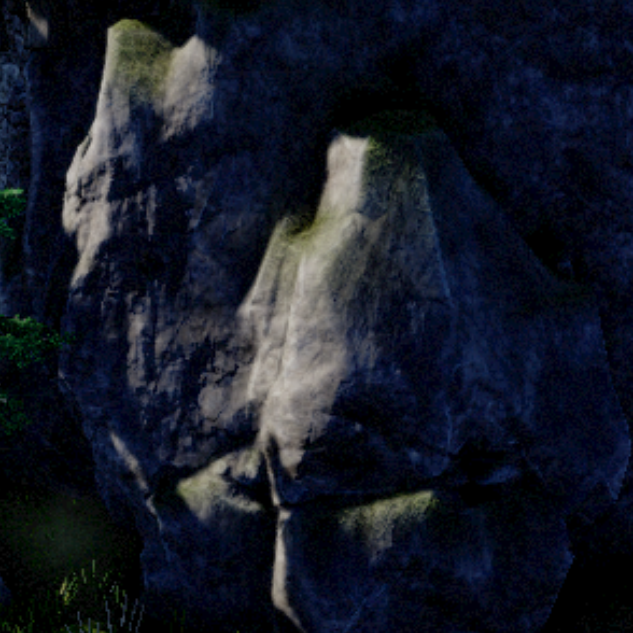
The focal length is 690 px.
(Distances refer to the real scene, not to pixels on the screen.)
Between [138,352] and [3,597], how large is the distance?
3.81m

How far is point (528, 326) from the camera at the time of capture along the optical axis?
8928 millimetres

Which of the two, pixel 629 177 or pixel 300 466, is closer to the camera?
pixel 300 466

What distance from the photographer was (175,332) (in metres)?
9.14

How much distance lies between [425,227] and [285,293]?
1.78m

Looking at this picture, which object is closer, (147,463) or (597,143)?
(147,463)

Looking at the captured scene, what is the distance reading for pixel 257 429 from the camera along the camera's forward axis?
347 inches

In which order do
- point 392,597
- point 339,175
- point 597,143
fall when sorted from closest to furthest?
point 392,597 → point 339,175 → point 597,143

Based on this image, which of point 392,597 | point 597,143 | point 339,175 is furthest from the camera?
point 597,143

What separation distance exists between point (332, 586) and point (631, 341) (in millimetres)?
5226

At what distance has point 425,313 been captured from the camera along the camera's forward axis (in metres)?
8.22

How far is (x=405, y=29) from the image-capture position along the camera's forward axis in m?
9.58

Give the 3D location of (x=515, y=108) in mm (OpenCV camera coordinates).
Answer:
(2380, -2573, 9839)

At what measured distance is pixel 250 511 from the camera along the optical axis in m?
8.62

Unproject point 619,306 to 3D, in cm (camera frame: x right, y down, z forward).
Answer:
(382, -4, 1020)

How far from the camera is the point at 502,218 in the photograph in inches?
357

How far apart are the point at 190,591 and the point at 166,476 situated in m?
1.56

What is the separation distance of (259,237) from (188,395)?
225 centimetres

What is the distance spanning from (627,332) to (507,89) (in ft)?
11.7

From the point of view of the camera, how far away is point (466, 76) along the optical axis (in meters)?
9.78

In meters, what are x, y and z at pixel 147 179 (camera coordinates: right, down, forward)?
(-2.34, -1.83, 9.29)

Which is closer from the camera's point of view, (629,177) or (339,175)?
(339,175)

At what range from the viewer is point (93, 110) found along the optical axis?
442 inches
